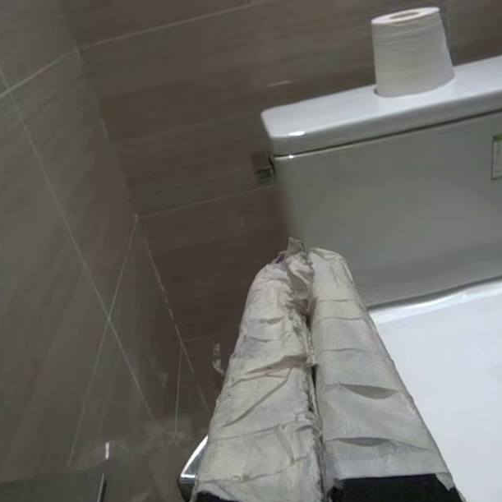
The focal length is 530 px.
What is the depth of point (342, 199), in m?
0.76
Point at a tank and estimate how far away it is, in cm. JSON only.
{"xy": [421, 175], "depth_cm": 74.4}
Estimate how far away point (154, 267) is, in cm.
107.3
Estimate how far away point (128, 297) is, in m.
0.84
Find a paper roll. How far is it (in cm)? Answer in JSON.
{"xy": [413, 62], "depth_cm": 73.9}
